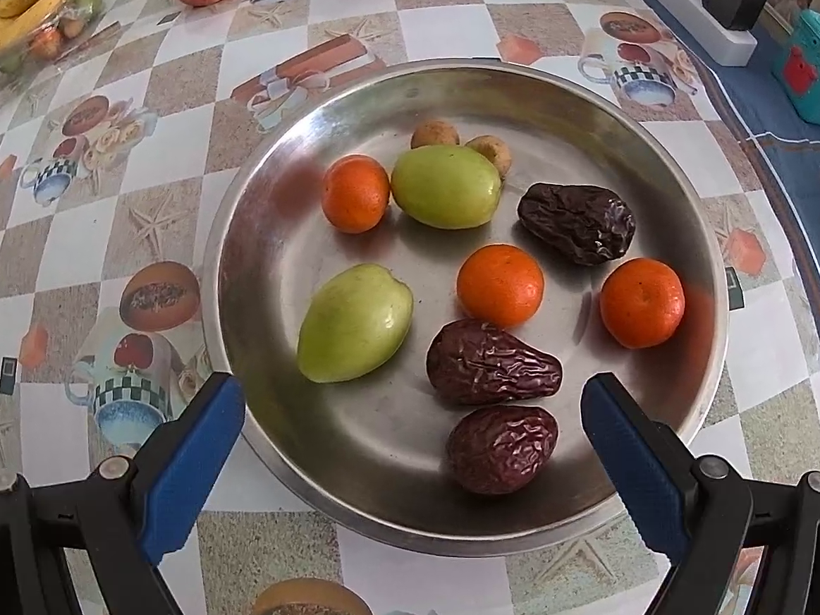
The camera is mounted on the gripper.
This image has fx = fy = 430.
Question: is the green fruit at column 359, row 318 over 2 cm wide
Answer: Yes

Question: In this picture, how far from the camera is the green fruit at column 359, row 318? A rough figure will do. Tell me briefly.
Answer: 16 cm from the camera.

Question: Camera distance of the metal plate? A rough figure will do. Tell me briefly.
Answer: About 17 cm from the camera.

